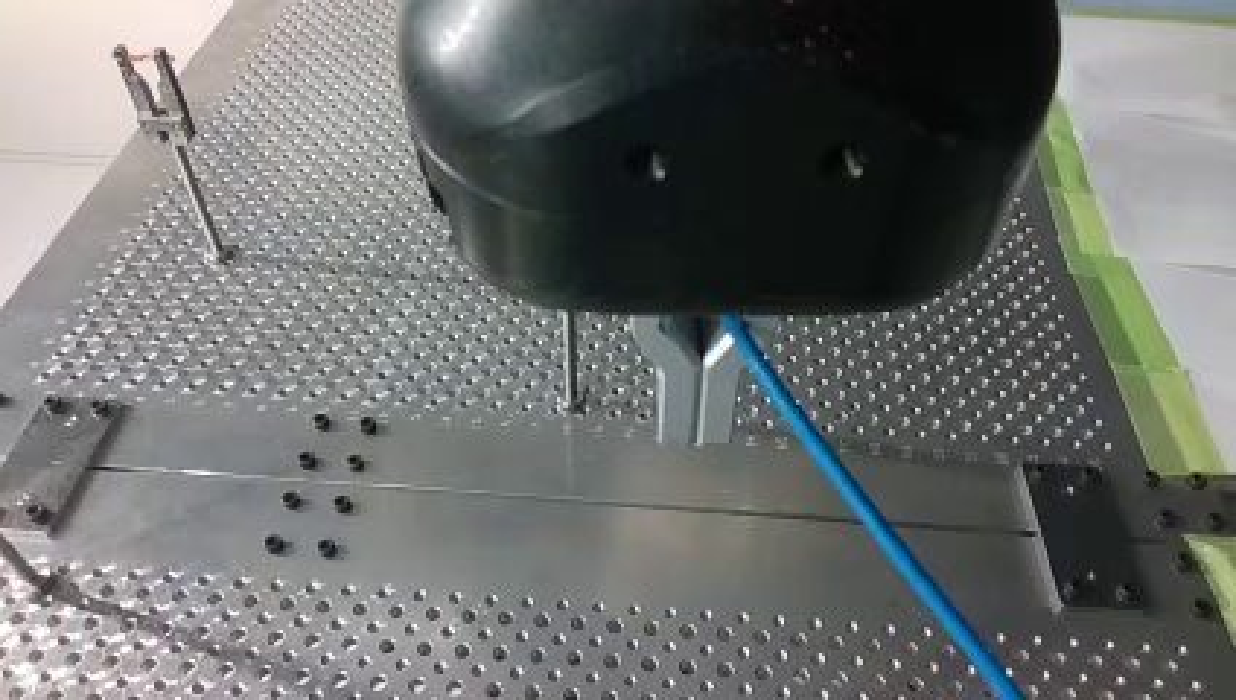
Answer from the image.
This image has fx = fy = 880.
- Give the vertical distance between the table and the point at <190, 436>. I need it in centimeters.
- 0.0 centimetres.
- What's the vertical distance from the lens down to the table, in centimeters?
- 45.4 centimetres.
